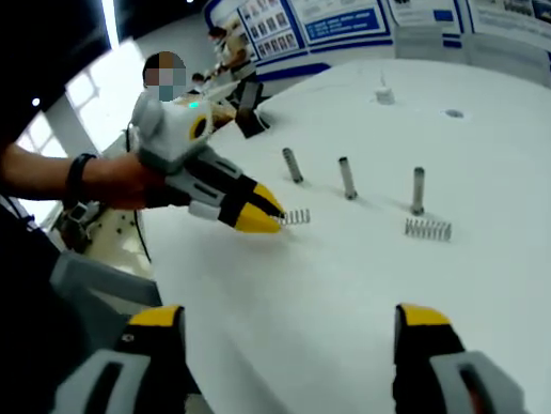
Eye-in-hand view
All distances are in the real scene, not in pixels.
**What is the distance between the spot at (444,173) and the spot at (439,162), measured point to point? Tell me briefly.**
~28 mm

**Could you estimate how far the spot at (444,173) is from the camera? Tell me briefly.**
Close to 234 mm.

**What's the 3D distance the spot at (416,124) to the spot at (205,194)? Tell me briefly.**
378 mm or so.

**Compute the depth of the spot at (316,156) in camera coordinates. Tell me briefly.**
378 mm, roughly.

